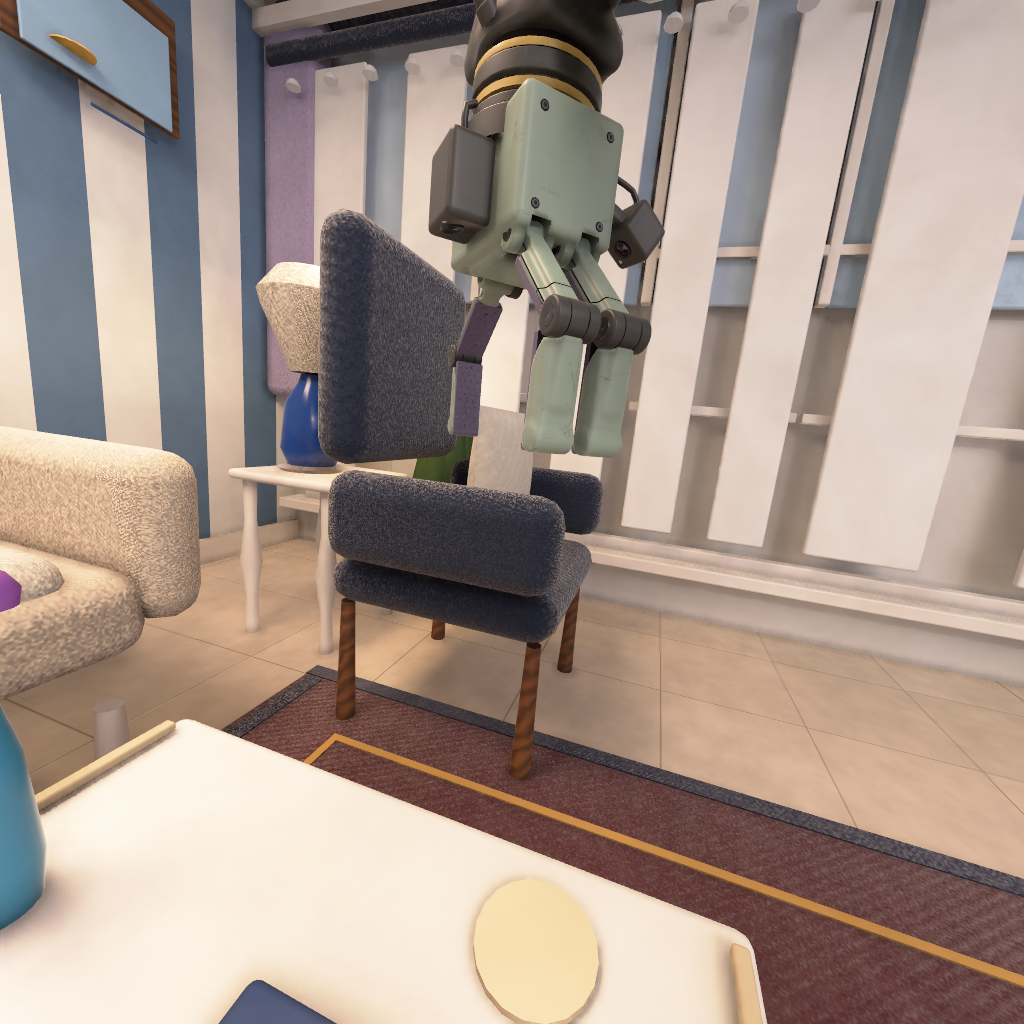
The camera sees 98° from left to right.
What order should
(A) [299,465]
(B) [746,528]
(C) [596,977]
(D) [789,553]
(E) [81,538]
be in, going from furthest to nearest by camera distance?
1. (D) [789,553]
2. (B) [746,528]
3. (A) [299,465]
4. (E) [81,538]
5. (C) [596,977]

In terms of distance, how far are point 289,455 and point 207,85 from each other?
1.876 metres

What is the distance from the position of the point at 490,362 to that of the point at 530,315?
36.1 cm

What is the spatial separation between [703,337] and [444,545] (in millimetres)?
1699

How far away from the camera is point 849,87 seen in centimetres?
155.8

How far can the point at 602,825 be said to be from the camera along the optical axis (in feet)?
3.214

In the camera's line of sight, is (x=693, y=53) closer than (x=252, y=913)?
No

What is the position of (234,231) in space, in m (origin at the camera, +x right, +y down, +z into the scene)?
(-1.400, -1.415, 2.239)

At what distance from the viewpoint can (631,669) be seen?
1.678 meters

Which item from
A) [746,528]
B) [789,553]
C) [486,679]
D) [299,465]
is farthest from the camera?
[789,553]

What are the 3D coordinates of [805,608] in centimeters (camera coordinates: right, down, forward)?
(135.4, 44.5, 204.8)

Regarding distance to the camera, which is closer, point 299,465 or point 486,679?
point 486,679

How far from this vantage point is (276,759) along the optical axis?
0.521 m

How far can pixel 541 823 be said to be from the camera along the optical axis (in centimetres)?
97.0

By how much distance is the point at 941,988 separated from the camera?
735 millimetres

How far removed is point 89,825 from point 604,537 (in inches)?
77.65

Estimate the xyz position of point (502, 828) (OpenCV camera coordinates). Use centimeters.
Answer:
(-2.0, 67.7, 94.9)

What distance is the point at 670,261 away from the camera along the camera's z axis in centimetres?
181.3

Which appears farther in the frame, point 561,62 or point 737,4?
point 737,4

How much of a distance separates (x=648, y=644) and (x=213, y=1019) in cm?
179.3

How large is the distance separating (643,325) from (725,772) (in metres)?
1.381

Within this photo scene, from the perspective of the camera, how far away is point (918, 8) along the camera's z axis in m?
1.561

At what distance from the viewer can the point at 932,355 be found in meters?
1.598
